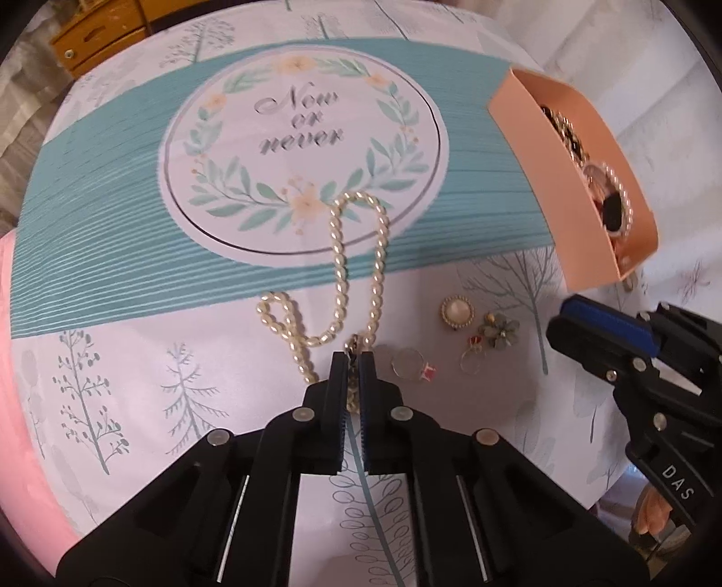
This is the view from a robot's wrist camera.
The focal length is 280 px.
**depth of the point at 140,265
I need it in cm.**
The depth is 13 centimetres.

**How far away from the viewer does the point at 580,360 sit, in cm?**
It's 8 centimetres away.

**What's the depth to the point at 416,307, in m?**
The point at 416,307 sits about 0.14 metres away.

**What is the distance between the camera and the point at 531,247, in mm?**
Looks like 160 millimetres.

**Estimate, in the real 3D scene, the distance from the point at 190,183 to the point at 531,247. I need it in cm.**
Best guess: 23 centimetres.

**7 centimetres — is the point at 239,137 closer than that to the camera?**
Nope.

